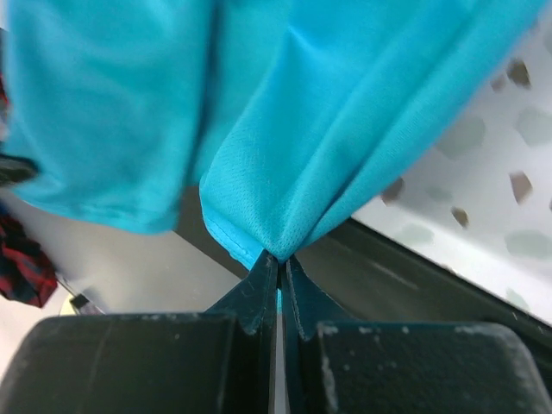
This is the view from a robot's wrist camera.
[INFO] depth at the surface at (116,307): 0.573 m
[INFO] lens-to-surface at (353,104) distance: 0.131 m
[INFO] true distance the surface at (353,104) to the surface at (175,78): 0.093 m
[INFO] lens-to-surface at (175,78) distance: 0.169 m
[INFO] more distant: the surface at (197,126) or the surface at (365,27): the surface at (197,126)
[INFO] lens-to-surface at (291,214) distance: 0.125 m
